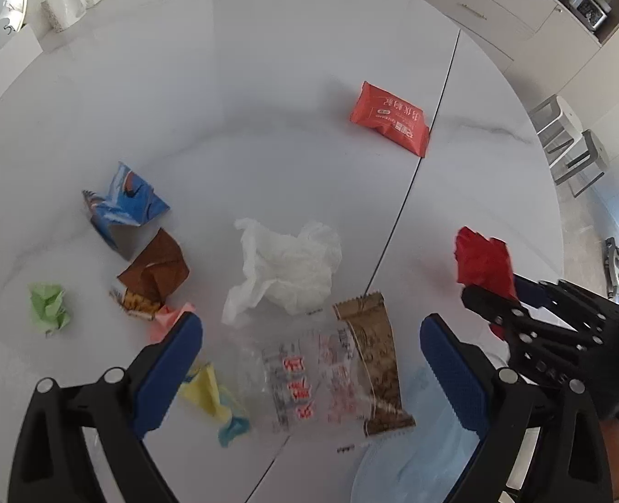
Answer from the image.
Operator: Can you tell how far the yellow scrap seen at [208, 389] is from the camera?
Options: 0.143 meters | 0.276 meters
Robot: 0.143 meters
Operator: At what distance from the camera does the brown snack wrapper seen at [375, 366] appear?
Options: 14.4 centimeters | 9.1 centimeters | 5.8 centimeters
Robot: 14.4 centimeters
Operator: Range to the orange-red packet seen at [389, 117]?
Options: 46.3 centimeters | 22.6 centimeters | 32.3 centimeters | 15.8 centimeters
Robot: 22.6 centimeters
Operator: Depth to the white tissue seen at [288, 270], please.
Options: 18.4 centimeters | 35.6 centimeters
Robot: 18.4 centimeters
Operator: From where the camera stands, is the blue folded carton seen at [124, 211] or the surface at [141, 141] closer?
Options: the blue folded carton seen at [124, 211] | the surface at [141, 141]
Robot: the blue folded carton seen at [124, 211]
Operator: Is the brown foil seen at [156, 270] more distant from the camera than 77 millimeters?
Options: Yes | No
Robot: Yes
